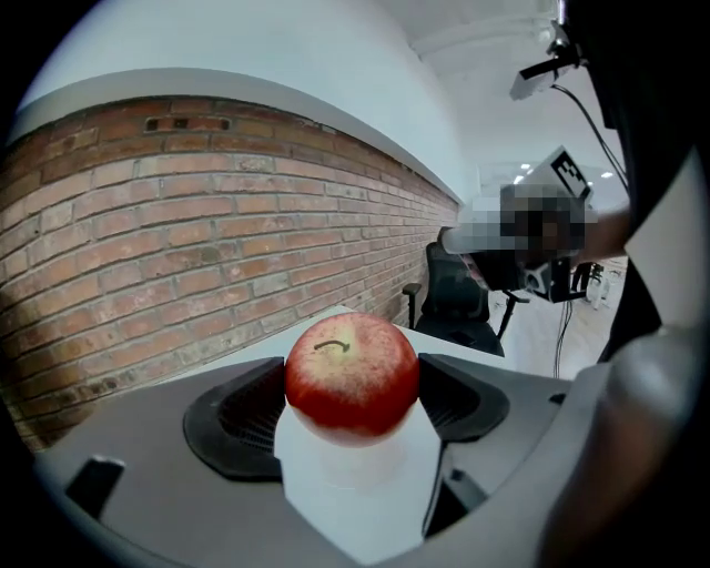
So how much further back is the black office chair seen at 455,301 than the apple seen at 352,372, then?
approximately 39.1 inches
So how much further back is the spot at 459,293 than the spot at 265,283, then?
approximately 23.8 inches
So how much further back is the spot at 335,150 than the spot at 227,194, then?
approximately 8.1 inches
